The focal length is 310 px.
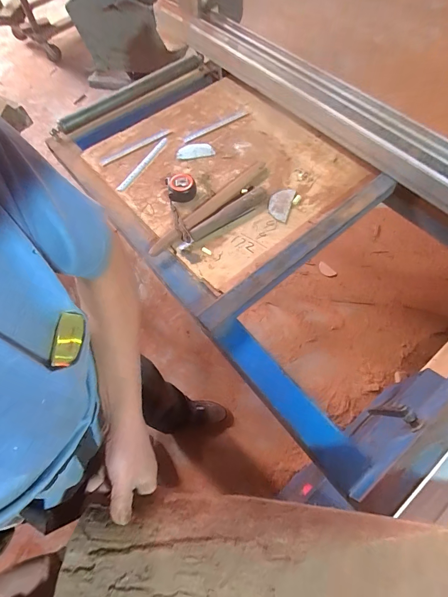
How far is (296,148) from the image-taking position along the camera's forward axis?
76.0 cm

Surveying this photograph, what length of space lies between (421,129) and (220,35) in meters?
0.587

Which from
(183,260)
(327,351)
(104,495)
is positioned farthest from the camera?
(327,351)

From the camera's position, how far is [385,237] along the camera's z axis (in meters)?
1.609

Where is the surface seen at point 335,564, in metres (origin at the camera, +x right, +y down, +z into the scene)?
(0.119, 0.283, 0.332)

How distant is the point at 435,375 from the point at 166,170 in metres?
0.748

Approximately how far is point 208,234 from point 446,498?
1.853ft

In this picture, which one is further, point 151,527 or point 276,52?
point 276,52

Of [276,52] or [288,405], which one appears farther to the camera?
[276,52]

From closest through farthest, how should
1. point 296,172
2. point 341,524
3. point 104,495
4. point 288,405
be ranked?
1. point 341,524
2. point 104,495
3. point 288,405
4. point 296,172

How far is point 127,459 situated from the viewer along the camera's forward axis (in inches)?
15.09

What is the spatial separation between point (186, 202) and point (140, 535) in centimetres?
58.7

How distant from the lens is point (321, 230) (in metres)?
0.618

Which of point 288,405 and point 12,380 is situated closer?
point 12,380

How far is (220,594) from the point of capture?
0.333 metres

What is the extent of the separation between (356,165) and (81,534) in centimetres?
83.3

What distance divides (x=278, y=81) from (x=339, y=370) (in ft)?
3.529

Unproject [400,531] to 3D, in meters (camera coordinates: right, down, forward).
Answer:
(0.199, 0.263, 0.353)

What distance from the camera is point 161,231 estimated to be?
662 mm

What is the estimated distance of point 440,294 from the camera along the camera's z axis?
56.69 inches

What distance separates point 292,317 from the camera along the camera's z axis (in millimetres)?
1451

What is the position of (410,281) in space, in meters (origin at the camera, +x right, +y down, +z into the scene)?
(0.900, -0.081, 1.505)

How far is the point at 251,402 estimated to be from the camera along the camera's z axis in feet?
4.193
